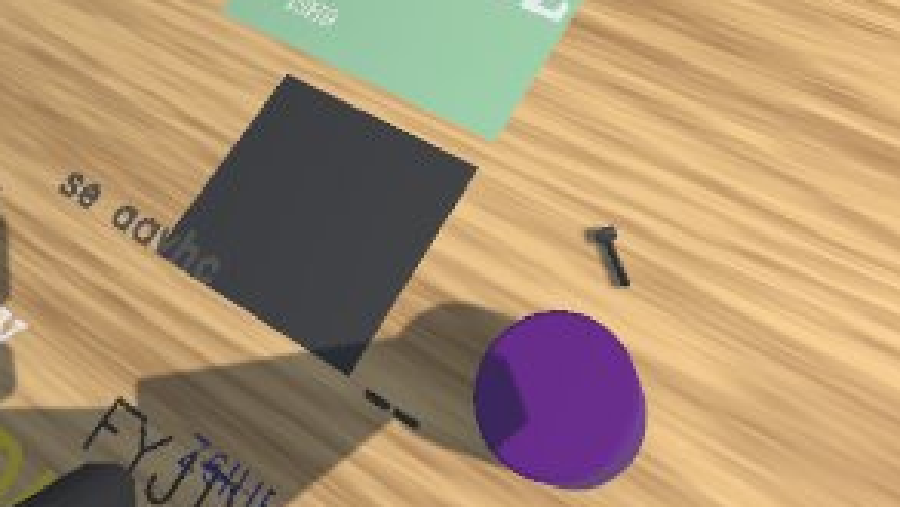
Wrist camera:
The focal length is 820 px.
Compared with the fingertips, the cylinder sits off to the side by 5 millimeters right.
Compared with the fingertips, the bolt sits off to the side by 24 millimeters right.
Laterally, the spot at (600, 379) lies away from the gripper tips by 15 millimeters right.
Ignoring sideways offset, the bolt is ahead of the fingertips along the gripper's axis by 154 millimeters.
